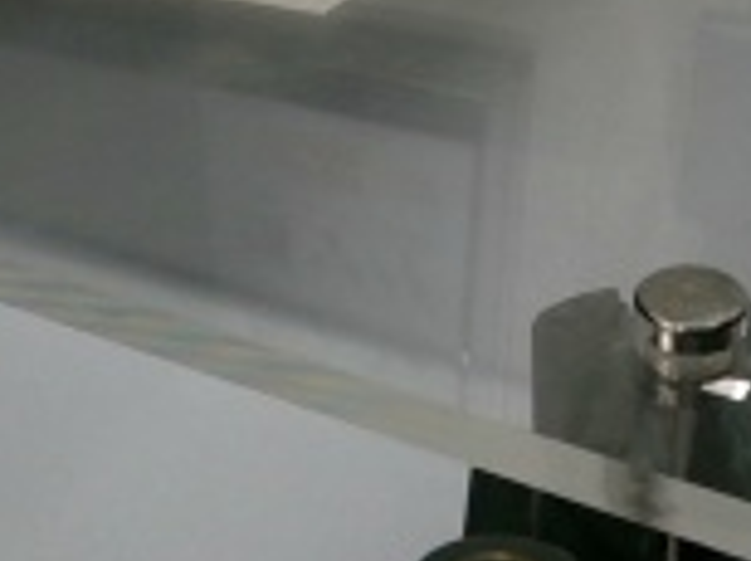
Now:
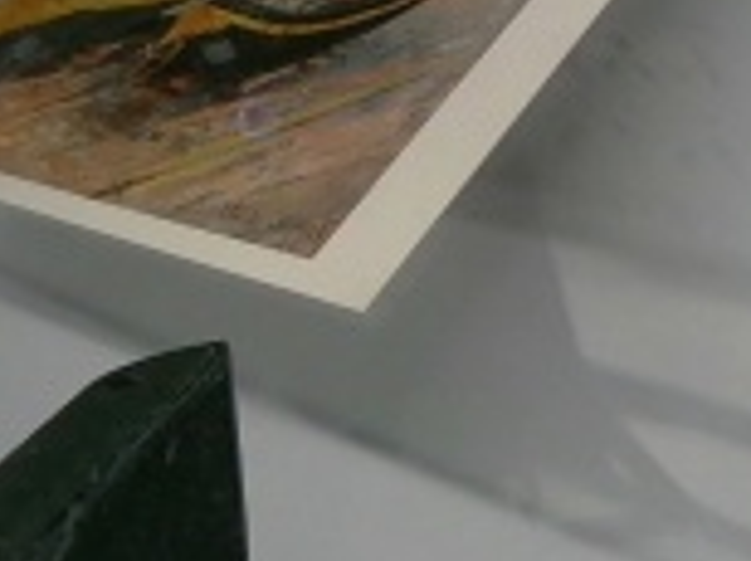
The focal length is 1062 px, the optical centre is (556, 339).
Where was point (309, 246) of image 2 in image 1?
out of view
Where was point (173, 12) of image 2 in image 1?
out of view
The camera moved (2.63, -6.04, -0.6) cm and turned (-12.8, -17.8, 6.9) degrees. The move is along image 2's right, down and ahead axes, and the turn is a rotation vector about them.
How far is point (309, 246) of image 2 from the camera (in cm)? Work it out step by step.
In image 1: out of view, so can't triangulate
Estimated depth ≈ 13.2 cm
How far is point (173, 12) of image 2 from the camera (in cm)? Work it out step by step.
In image 1: out of view, so can't triangulate
Estimated depth ≈ 18.6 cm
